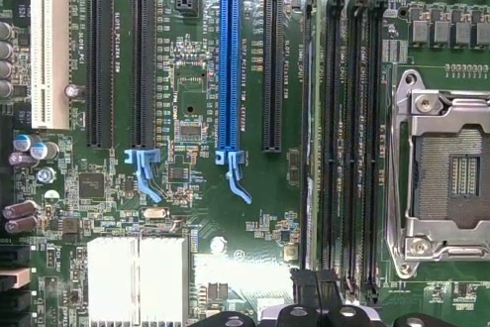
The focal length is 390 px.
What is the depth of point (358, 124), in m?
0.190
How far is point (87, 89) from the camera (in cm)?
18.1
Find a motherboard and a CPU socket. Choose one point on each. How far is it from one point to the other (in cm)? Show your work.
Motherboard: pixel (231, 104), depth ≈ 18.4 cm
CPU socket: pixel (468, 195), depth ≈ 19.3 cm
Gap across the image ≈ 12.4 cm
Depth gap = 19.3 − 18.4 = 0.9 cm
Straight-line distance = √(gap across the image² + depth gap²) = √(12.4² + 0.9²) = 12.4 cm
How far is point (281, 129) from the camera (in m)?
0.190
